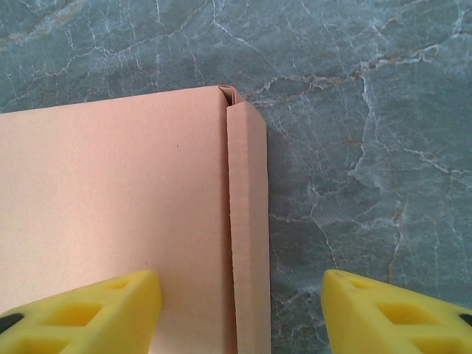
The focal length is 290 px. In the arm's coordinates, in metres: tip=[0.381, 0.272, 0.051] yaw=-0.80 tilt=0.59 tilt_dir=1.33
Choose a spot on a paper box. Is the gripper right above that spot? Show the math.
Paper box: at (120, 186)
Going straight down, the gripper lands at: (240, 283)
Error right in the image ≈ -0.041 m
Error up in the image ≈ 0.031 m
Image right, in the arm's axes = (cos(yaw), sin(yaw)) = (cos(-0.80), sin(-0.80)) = (0.697, -0.717)
Image up, in the arm's axes = (-sin(yaw), cos(yaw)) = (0.717, 0.697)
Move = error right × image right + error up × image up = -0.041 × (0.697, -0.717) + 0.031 × (0.717, 0.697) = (-0.006, 0.051) m
New position = tip + move = (0.381, 0.272) + (-0.006, 0.051) = (0.375, 0.323) m
Length of the move = √((-0.006)² + 0.051²) = 0.051 m
Lined up (within 0.02 m)? 0.051 ≥ 0.02, so no
